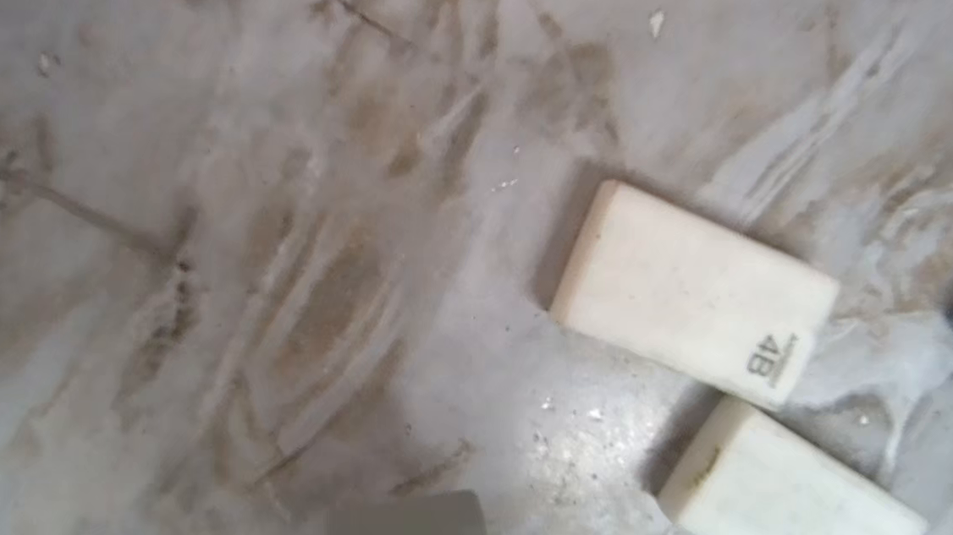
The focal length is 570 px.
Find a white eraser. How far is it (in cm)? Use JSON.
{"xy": [670, 289], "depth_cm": 9.5}
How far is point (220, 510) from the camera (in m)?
0.111
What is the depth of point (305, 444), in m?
0.109
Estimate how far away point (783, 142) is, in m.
0.100
